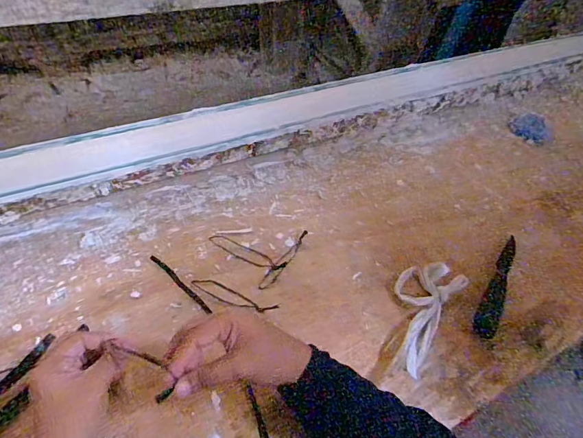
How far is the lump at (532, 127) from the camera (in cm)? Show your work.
Endpoints: (509, 121), (551, 137)
Physical size ≈ 9.3 cm
Apparent size = sqrt((551 - 509)^2 + (137 - 121)^2) = 45 px
Focal length ≈ 400 px
Depth = focal length * physical size / apparent size = 400 * 9.3 / 45 = 82.7 cm
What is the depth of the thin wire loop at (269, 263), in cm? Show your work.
Endpoints: (208, 238), (307, 235)
Physical size ≈ 14.1 cm
Apparent size = sqrt((307 - 208)^2 + (238 - 235)^2) = 99 px
Depth = focal length * physical size / apparent size = 400 * 14.1 / 99 = 57.0 cm
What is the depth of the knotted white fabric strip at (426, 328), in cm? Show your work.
Endpoints: (445, 263), (395, 363)
Physical size ≈ 14.0 cm
Apparent size = sqrt((445 - 395)^2 + (363 - 263)^2) = 112 px
Depth = focal length * physical size / apparent size = 400 * 14.0 / 112 = 50.0 cm
